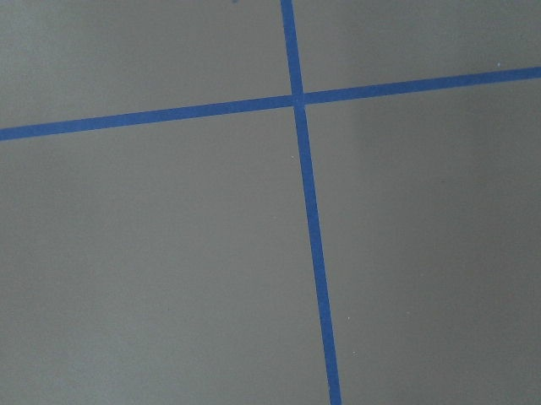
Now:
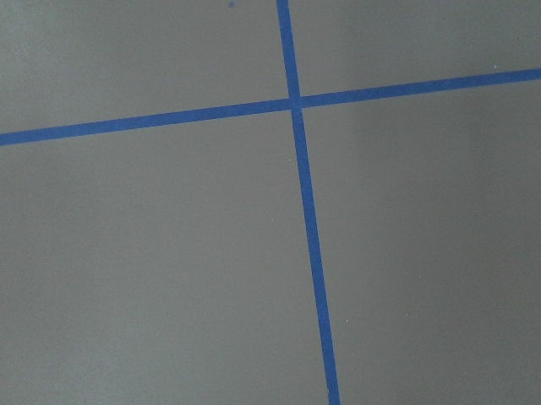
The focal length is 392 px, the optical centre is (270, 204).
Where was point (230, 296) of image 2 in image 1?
[231, 293]
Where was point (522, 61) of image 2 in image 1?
[526, 59]
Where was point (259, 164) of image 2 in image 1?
[261, 160]
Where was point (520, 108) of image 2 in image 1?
[523, 106]
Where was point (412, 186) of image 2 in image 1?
[415, 184]
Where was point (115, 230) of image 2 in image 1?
[116, 226]
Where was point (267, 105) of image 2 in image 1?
[270, 101]
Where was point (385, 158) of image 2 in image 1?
[387, 155]
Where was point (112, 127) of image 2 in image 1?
[114, 123]
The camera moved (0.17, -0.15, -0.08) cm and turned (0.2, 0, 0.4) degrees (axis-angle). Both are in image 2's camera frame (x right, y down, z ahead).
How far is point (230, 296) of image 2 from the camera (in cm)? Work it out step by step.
In image 1: (231, 293)
Lens distortion: small
Corrected for the turn = (231, 293) rotated by (-0.2, 0, -0.4) degrees = (232, 295)
Parallax in x = 232 - 230 = 2 px, too small to triangulate
Estimated depth ≈ 34.5 cm
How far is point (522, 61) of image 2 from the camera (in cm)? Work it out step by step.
In image 1: (526, 59)
Lens distortion: small
Corrected for the turn = (526, 59) rotated by (-0.2, 0, -0.4) degrees = (525, 59)
Parallax in x = 525 - 522 = 3 px, too small to triangulate
Estimated depth ≈ 34.6 cm
